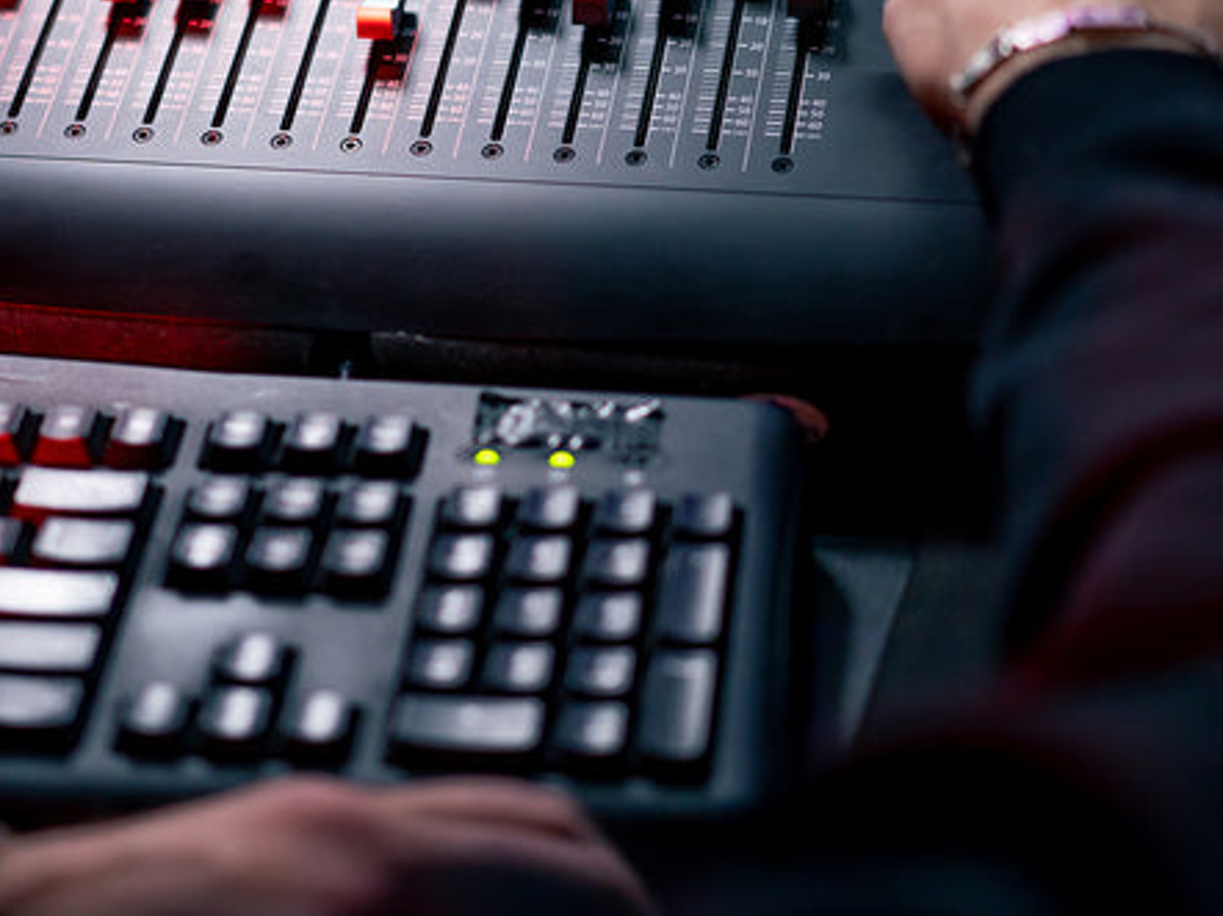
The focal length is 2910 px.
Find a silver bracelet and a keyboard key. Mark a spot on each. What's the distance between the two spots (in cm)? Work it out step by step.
Silver bracelet: pixel (1069, 29), depth ≈ 73.7 cm
Keyboard key: pixel (37, 593), depth ≈ 74.8 cm
Gap in the image plane ≈ 30.0 cm
Depth gap = 74.8 - 73.7 = 1.1 cm
Straight-line distance = √(gap in the image plane² + depth gap²) = √(30.0² + 1.1²) = 30.0 cm
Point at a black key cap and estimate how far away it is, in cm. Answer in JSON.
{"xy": [679, 712], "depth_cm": 70.4}
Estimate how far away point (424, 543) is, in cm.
75.3
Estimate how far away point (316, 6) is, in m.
0.877
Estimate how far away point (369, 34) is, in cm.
86.2
